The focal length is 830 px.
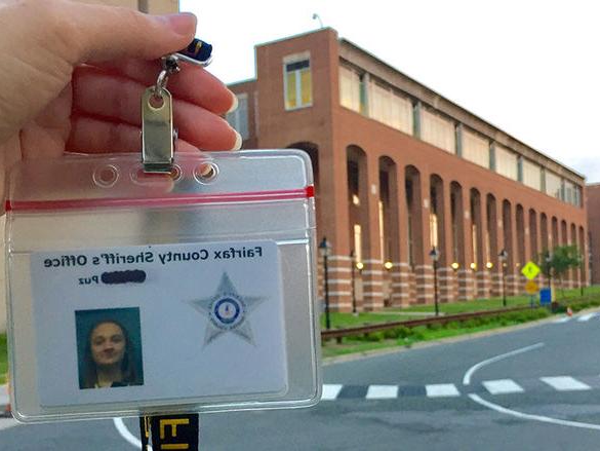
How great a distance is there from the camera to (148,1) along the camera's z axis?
2182mm

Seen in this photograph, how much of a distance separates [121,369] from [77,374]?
2.9 inches

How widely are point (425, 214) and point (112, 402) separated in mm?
69556

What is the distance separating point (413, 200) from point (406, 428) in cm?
5963

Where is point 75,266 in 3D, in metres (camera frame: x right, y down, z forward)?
(-0.37, 0.07, 1.37)

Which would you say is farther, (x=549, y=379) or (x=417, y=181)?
(x=417, y=181)

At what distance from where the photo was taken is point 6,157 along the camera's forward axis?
5.48 feet

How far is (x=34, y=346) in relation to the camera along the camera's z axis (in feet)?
4.48

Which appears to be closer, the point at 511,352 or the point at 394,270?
the point at 511,352

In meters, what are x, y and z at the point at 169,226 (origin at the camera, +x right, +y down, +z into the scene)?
(-0.22, 0.00, 1.39)

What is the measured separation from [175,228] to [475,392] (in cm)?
1558

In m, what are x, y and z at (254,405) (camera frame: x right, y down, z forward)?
(-0.08, 0.31, 1.42)

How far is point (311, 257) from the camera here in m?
1.39

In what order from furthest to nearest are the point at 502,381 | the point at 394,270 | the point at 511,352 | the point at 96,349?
the point at 394,270 → the point at 511,352 → the point at 502,381 → the point at 96,349

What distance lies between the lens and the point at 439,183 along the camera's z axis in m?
75.6

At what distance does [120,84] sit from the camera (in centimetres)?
173

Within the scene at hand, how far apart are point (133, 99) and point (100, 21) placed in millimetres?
345

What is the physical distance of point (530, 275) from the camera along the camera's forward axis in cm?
4872

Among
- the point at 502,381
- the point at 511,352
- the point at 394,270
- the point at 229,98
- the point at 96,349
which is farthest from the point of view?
the point at 394,270

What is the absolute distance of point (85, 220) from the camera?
139 cm

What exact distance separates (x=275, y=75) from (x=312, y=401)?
2225 inches

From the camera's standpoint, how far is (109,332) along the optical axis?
53.6 inches
